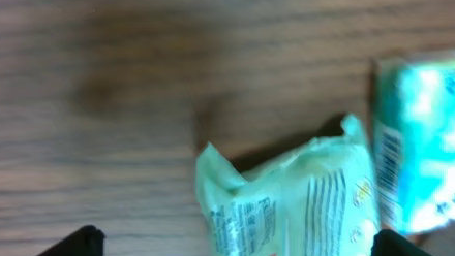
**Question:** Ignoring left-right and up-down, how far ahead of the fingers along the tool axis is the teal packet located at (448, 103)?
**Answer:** Approximately 4.9 centimeters.

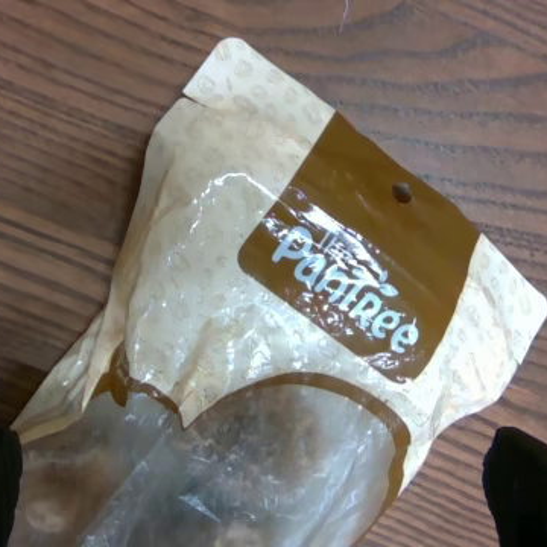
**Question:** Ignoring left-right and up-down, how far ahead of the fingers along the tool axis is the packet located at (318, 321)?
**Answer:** Approximately 6.0 centimeters.

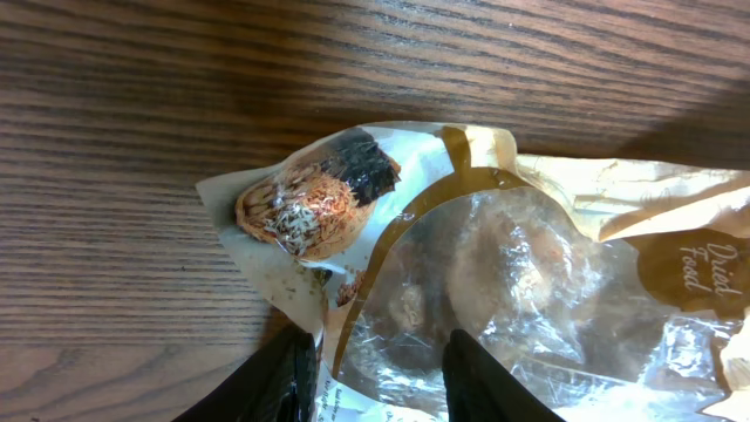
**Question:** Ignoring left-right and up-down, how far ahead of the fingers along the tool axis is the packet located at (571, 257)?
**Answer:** Approximately 2.1 centimeters.

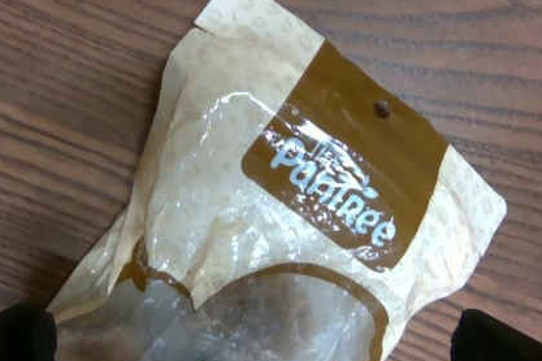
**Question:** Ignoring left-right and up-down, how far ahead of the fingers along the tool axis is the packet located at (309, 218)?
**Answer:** Approximately 6.0 centimeters.

